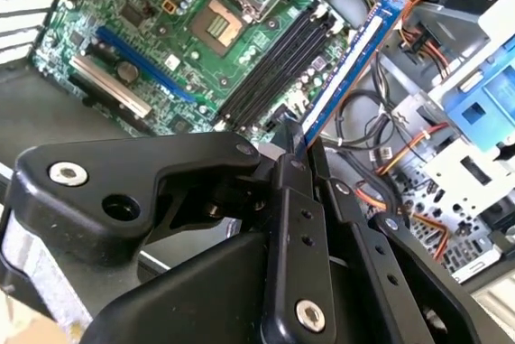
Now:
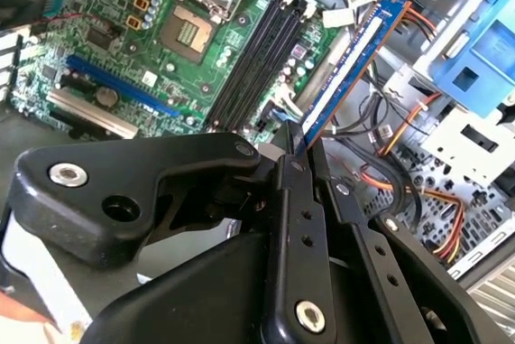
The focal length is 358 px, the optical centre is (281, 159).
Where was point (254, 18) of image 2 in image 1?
[283, 24]
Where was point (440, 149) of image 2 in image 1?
[438, 174]
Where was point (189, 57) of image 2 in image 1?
[215, 49]
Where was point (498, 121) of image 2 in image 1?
[495, 157]
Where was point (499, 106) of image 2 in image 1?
[498, 144]
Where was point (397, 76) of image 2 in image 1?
[408, 101]
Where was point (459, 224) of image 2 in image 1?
[442, 250]
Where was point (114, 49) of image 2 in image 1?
[144, 28]
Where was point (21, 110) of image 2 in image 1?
[41, 69]
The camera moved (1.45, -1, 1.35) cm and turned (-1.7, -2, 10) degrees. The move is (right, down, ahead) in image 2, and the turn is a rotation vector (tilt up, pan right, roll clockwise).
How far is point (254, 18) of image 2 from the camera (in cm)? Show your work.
Match in image 1: (283, 24)
Lens distortion: small
With the camera's turn undone = (283, 24) rotated by (1.7, 2, -10) degrees = (271, 12)
Parallax in x = 271 - 254 = 17 px
Pixels from centre = 271 - 281 = -10 px
Depth = (focal length * move right - pixels from centre * move ahead) / parallax = (358 * 1.45 - (-10) * 1.35) / 17 = (519.1 - (-13.5)) / 17 = 532.6 / 17 = 31.3 cm
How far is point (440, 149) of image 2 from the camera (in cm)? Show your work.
Match in image 1: (438, 174)
Lens distortion: small
With the camera's turn undone = (438, 174) rotated by (1.7, 2, -10) degrees = (452, 135)
Parallax in y = 135 - 149 = -14 px
Pixels from centre = 135 - 159 = -24 px
Depth = (focal length * move down - pixels from centre * move ahead) / parallax = (358 * (-1) - (-24) * 1.35) / (-14) = (-358 - (-32.4)) / (-14) = -325.6 / (-14) = 23.3 cm
